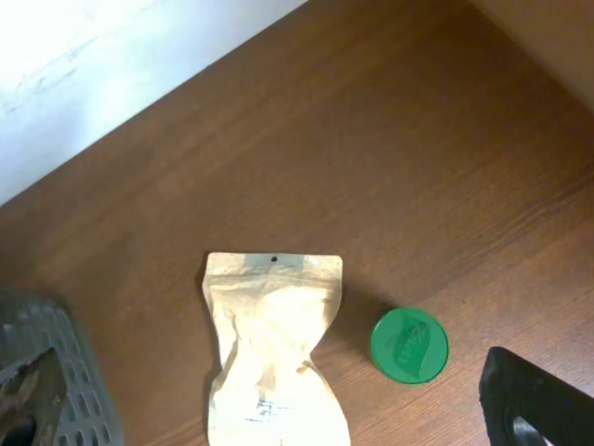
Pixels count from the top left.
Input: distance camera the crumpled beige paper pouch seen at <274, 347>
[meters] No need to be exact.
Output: approx. 0.41 m
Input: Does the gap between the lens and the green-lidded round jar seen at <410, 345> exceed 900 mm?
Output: no
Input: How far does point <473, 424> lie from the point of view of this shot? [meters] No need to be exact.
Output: approx. 0.40 m
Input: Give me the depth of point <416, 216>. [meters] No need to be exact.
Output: approx. 0.47 m
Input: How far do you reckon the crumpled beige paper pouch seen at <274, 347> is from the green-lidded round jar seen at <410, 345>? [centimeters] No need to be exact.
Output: approx. 13 cm
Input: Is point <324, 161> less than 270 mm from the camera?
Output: no
